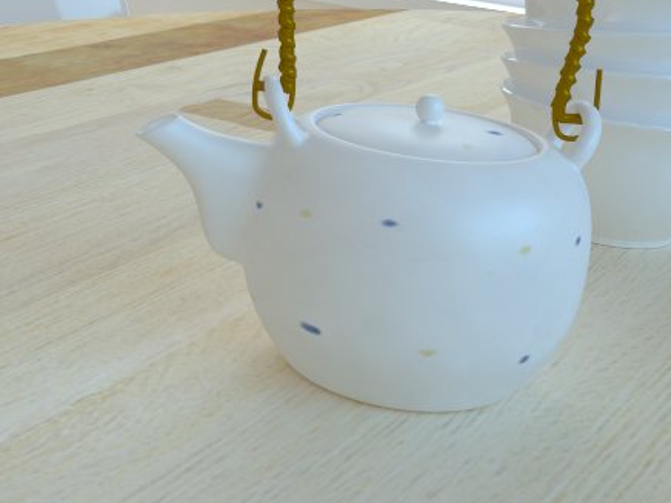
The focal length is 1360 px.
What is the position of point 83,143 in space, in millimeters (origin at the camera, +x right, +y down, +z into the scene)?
(-172, -73, 919)

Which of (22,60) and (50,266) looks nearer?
(50,266)

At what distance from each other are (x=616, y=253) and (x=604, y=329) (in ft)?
0.44

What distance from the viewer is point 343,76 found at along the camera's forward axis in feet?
4.08

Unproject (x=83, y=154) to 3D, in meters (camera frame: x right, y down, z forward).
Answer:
(-0.17, -0.06, 0.89)

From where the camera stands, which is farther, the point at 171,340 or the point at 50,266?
the point at 50,266

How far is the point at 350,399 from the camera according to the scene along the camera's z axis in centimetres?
58

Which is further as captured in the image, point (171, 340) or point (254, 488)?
point (171, 340)

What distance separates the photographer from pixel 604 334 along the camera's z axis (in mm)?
690

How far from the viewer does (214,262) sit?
0.72 meters

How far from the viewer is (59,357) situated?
58 cm

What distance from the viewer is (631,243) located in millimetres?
829

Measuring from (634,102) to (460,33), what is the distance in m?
0.80

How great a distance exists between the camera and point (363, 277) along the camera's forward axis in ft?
1.75

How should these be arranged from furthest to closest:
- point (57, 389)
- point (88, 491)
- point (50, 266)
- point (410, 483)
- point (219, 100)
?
point (219, 100) → point (50, 266) → point (57, 389) → point (410, 483) → point (88, 491)

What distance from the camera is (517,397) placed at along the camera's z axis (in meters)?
0.60

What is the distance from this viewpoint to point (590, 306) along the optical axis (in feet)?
2.38

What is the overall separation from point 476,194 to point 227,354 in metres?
0.14

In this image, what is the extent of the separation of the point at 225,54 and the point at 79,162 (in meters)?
0.44

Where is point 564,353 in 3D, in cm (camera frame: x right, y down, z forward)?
(11, 5, 66)

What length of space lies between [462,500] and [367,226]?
11cm

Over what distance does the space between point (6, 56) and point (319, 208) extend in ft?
2.33

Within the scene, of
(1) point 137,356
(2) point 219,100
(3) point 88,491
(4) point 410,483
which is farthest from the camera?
(2) point 219,100
